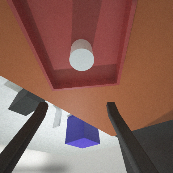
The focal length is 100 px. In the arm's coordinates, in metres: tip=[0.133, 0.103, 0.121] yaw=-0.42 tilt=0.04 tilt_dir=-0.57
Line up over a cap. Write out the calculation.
Cap: at (81, 55)
Where the gripper would land: (78, 72)
Gap right in the picture ≈ 0.008 m
Gap up in the picture ≈ 0.048 m
Picture right, in the arm's axes = (cos(yaw), sin(yaw)) = (cos(-0.42), sin(-0.42)) = (0.913, -0.408)
Picture up, in the arm's axes = (-sin(yaw), cos(yaw)) = (0.408, 0.913)
Move = gap right × picture right + gap up × picture up = 0.008 × (0.913, -0.408) + 0.048 × (0.408, 0.913) = (0.027, 0.041) m
Goal = tip + move = (0.133, 0.103) + (0.027, 0.041) = (0.160, 0.144) m
Length of the move = √(0.027² + 0.041²) = 0.049 m
Lined up before moving (within 0.02 m)? 0.049 ≥ 0.02, so no
